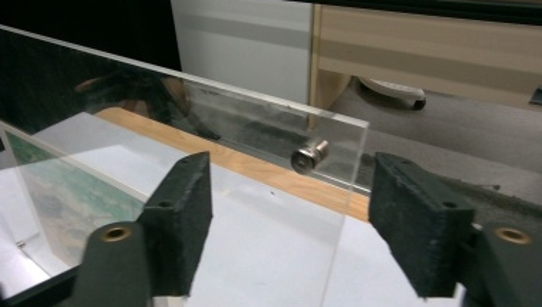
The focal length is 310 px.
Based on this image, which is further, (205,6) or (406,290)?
(205,6)

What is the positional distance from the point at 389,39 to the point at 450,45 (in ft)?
0.680

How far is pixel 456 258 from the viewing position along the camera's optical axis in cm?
7.5

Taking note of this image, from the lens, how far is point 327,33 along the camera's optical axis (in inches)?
50.54

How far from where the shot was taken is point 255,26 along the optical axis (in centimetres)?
138.9

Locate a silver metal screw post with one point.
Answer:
[308,155]

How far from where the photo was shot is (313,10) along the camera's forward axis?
4.045 feet

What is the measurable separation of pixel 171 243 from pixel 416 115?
1.759m

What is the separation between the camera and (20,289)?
0.297m

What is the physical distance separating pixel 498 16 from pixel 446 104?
1.103 meters

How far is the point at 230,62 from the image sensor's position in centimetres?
157.6

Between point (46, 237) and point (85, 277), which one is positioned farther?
point (46, 237)

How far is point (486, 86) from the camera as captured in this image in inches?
43.07

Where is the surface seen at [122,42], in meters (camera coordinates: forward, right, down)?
(1.109, -0.535, -0.401)

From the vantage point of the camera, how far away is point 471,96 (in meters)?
1.138

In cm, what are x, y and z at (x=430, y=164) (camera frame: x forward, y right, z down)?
(134.3, 68.4, 4.6)

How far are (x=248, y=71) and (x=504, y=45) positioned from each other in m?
1.015

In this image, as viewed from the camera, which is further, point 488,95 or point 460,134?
point 460,134
